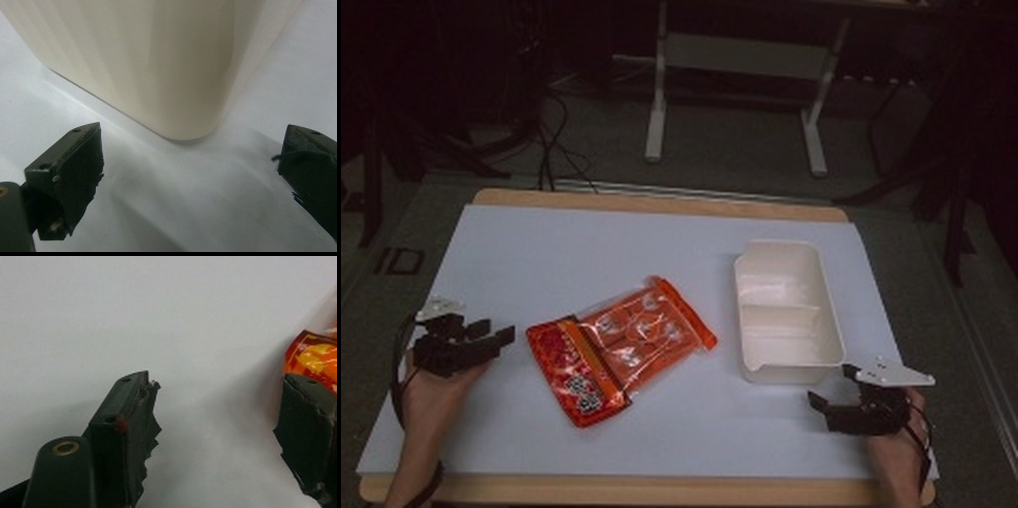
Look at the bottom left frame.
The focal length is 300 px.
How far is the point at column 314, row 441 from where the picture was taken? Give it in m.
It's 0.08 meters away.

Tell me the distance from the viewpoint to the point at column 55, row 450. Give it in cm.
It's roughly 7 centimeters from the lens.

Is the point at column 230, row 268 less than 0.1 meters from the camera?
no

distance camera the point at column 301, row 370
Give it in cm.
The depth is 16 centimeters.

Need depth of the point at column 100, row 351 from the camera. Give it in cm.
Around 16 centimeters.

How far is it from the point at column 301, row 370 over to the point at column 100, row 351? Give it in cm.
11 centimeters

